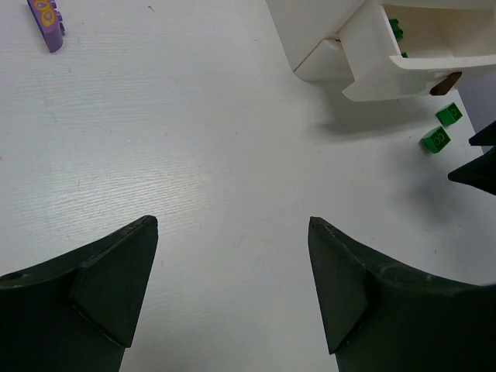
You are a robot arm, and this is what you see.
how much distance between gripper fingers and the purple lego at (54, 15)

12.7 in

